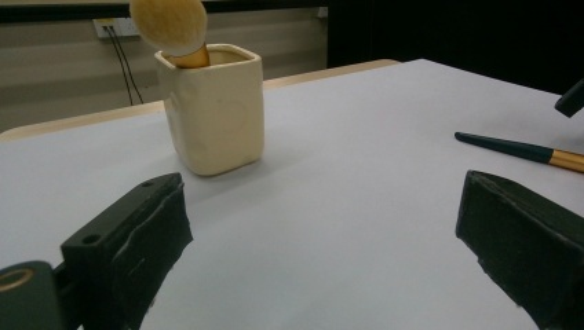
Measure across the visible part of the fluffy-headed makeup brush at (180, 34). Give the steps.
Physical size ≈ 4.1 cm
Edges: (141, 34), (204, 34)
Apparent size = 204 − 141 = 63 px
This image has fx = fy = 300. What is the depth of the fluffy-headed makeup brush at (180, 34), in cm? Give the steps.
Depth = focal length × physical size ÷ apparent size = 300 × 4.1 ÷ 63 = 19.5 cm
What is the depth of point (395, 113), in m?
0.44
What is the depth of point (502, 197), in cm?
7.6
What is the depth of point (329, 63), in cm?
153.1
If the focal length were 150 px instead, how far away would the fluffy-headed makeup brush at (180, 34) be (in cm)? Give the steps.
Depth = focal length × physical size ÷ apparent size = 150 × 4.1 ÷ 63 = 9.8 cm
